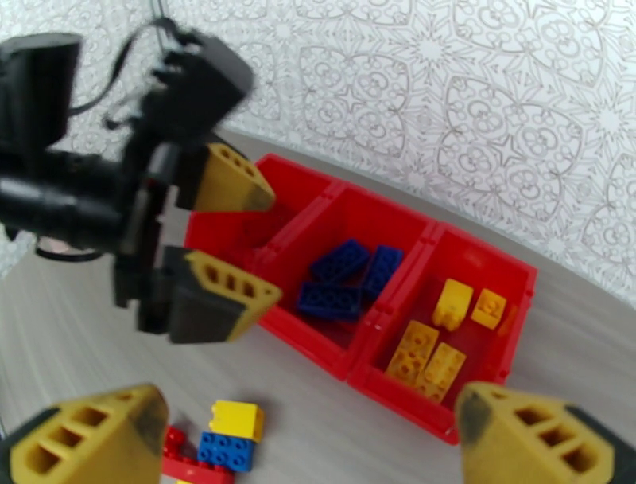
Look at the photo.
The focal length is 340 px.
**Question:** If objects were handed over in order from the top of the image to the bottom, which of the yellow brick located at (234, 419) or the blue lego brick located at (336, 266) would be handed over last?
**Answer:** The yellow brick.

**Question:** If someone crossed the yellow brick located at (234, 419) over to the gripper's opposite side, would it move right or left as seen by the camera?
**Answer:** Right.

**Question:** Suppose you tipped the photo onto its side so its top edge faced right. Which of the blue lego brick located at (336, 266) or the yellow brick located at (234, 419) would sit nearer the right edge?
**Answer:** The blue lego brick.

**Question:** In the camera image, which one lacks the other on its left side: the blue lego brick located at (336, 266) or the yellow brick located at (234, 419)?
**Answer:** The yellow brick.

